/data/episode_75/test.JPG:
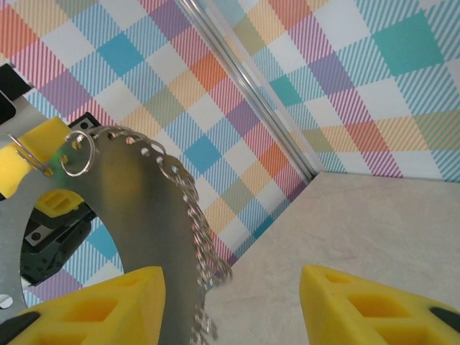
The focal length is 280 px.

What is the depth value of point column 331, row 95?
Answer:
0.664 metres
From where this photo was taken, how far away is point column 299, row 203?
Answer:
0.861 metres
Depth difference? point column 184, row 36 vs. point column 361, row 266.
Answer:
0.258 metres
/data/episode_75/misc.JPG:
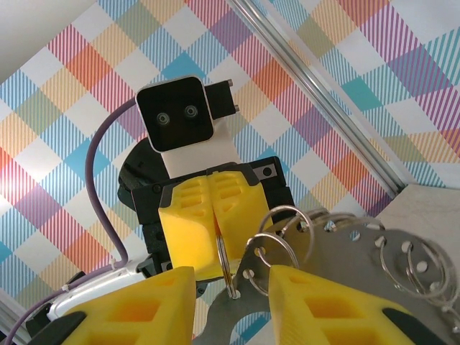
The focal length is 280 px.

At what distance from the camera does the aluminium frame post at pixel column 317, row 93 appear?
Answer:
0.785 metres
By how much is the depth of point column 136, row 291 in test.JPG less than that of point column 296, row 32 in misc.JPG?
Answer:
0.622 metres
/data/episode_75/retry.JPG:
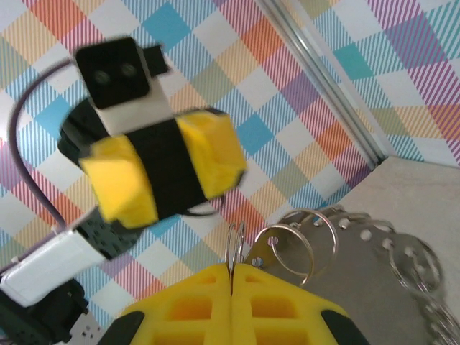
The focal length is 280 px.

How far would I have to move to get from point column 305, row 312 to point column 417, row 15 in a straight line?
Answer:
0.548 metres
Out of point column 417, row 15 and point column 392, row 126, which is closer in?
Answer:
Point column 417, row 15
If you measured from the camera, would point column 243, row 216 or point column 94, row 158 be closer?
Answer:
Point column 94, row 158
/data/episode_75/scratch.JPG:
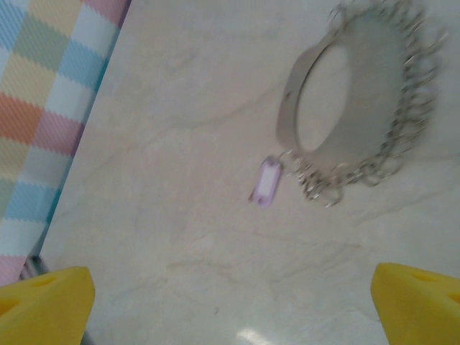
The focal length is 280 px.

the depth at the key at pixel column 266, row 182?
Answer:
0.293 metres
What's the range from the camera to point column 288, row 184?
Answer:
0.276 metres
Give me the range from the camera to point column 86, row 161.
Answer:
0.592 metres
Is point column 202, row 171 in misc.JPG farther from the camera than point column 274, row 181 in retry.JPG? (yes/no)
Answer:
No
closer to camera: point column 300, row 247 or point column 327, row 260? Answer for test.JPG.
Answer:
Point column 327, row 260
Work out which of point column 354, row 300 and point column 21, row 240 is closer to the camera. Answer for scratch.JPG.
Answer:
Point column 354, row 300
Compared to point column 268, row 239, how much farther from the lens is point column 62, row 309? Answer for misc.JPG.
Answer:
0.233 metres
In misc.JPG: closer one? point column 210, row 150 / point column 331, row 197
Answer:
Point column 210, row 150
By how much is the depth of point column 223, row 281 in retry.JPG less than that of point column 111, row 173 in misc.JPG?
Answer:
0.680 metres
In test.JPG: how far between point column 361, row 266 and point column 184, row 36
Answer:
0.738 metres
